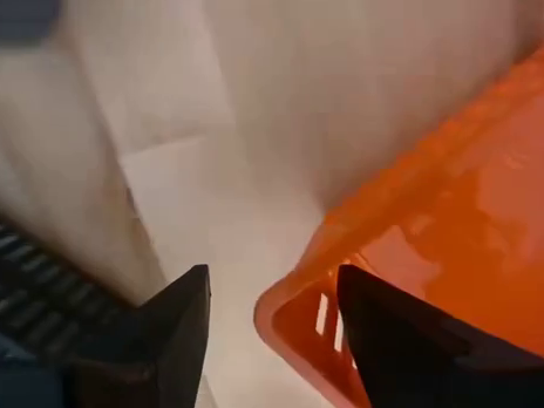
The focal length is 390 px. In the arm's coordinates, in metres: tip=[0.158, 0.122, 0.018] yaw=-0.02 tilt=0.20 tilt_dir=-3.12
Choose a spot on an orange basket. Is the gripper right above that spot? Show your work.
Orange basket: pixel (482, 224)
Spot straight below the gripper: (290, 233)
Error right in the image ≈ 0.063 m
Error up in the image ≈ 0.008 m
Image right, in the arm's axes = (cos(yaw), sin(yaw)) = (cos(-0.02), sin(-0.02)) = (1.000, -0.020)
Image up, in the arm's axes = (-sin(yaw), cos(yaw)) = (0.020, 1.000)
Move = error right * image right + error up * image up = 0.063 * (1.000, -0.020) + 0.008 * (0.020, 1.000) = (0.063, 0.007) m
Goal = tip + move = (0.158, 0.122) + (0.063, 0.007) = (0.221, 0.129) m
Distance to move = sqrt(0.063^2 + 0.007^2) = 0.063 m
Lined up (within 0.02 m)? 0.063 >= 0.02, so no
